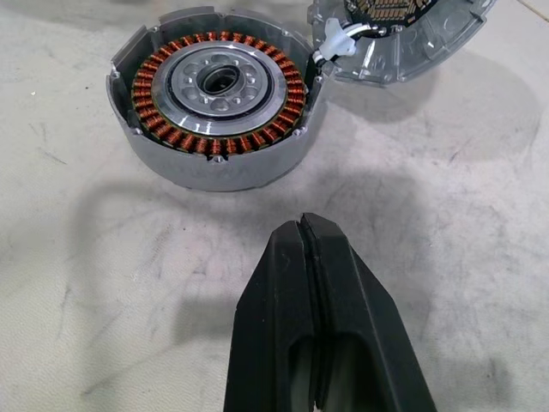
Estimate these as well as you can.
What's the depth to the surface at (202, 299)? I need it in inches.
I'd say 4.6 in.
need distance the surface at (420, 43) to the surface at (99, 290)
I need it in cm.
They're about 13.5 cm apart.
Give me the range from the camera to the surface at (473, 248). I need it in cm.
Estimated at 13.4 cm.
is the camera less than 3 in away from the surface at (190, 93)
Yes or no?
No
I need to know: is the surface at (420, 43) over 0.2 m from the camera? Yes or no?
No
